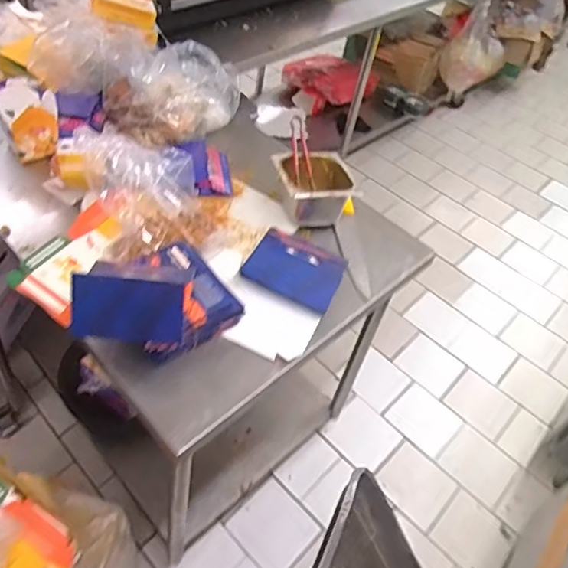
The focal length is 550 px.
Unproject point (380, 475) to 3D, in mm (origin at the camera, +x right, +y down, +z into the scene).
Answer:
(297, 591, 1829)

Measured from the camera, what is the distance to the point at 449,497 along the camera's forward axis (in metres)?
1.82

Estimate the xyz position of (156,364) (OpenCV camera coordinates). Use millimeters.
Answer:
(-215, 133, 934)

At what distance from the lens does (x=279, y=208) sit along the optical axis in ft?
4.06

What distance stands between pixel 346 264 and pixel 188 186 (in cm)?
36.8

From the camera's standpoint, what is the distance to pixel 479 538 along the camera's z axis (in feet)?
5.67

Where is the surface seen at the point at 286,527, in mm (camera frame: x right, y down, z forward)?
(3, 653, 1586)

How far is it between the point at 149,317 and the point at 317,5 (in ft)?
5.88

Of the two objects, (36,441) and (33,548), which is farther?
(36,441)

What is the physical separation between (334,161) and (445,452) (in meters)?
1.12

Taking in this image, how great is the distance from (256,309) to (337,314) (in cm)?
15.4

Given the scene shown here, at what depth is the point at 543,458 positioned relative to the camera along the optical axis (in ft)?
6.17

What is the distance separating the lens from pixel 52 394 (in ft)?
5.91

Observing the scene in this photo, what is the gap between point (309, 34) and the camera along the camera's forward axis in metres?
2.06

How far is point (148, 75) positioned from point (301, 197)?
1.686ft

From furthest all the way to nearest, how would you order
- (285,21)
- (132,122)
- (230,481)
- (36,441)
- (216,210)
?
1. (285,21)
2. (36,441)
3. (230,481)
4. (132,122)
5. (216,210)

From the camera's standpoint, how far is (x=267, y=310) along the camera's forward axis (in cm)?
106.3

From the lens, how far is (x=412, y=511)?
1768 millimetres

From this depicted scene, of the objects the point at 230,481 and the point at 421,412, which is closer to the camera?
the point at 230,481

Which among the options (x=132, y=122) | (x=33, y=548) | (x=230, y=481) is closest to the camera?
(x=33, y=548)

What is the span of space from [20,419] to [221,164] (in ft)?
3.41

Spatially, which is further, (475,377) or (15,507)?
(475,377)

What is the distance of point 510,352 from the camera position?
7.357ft
